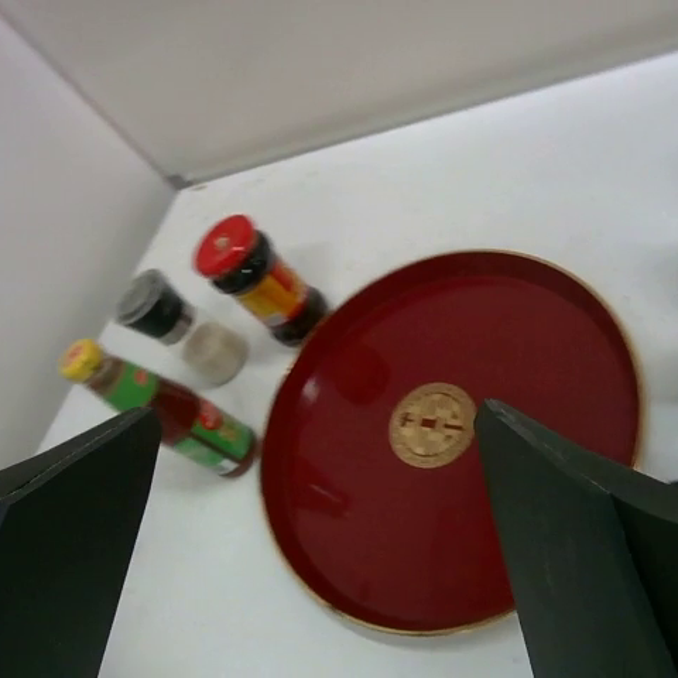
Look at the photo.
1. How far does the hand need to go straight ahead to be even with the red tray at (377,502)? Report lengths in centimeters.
9.8 centimeters
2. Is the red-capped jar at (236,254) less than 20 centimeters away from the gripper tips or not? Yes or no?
no
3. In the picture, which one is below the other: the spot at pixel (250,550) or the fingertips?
the spot at pixel (250,550)
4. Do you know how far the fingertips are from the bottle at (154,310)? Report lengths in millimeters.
399 millimeters
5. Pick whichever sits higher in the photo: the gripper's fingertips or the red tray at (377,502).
the gripper's fingertips
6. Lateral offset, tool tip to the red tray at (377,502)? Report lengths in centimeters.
right: 3.9 centimeters
